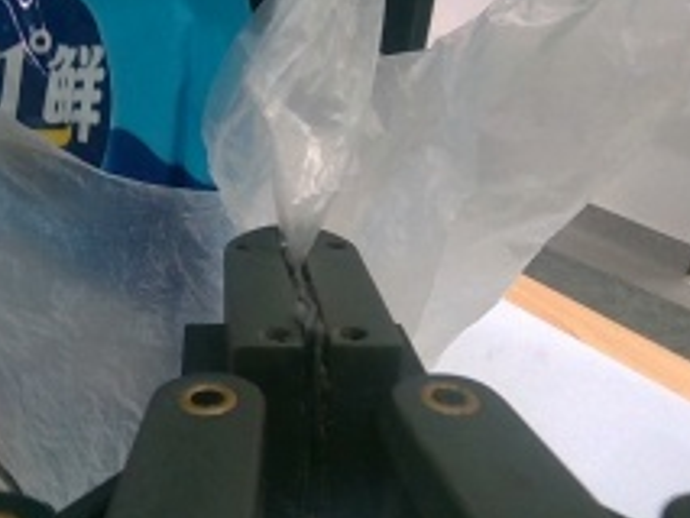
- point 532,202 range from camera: 17 centimetres
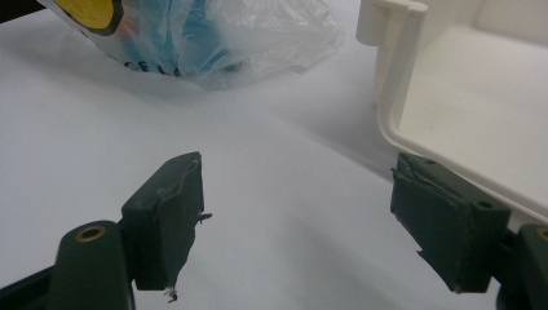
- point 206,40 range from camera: 19 centimetres
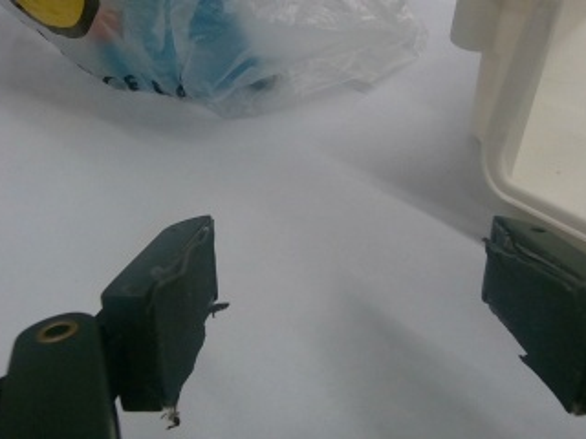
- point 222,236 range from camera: 17 centimetres
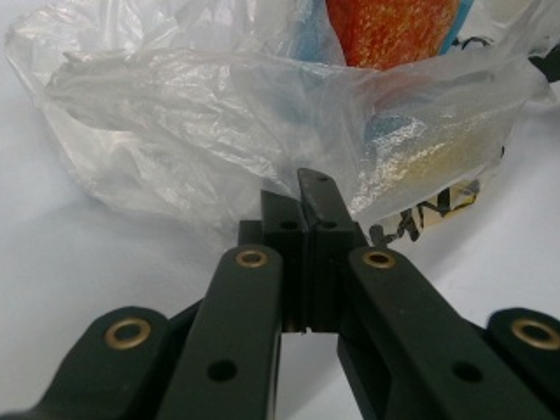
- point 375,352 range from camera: 7 centimetres
